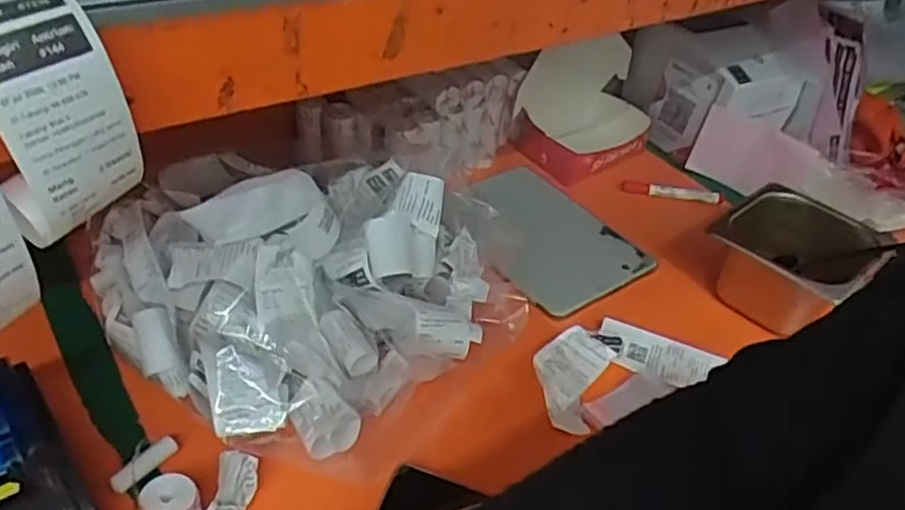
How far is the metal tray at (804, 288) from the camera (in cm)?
83.0
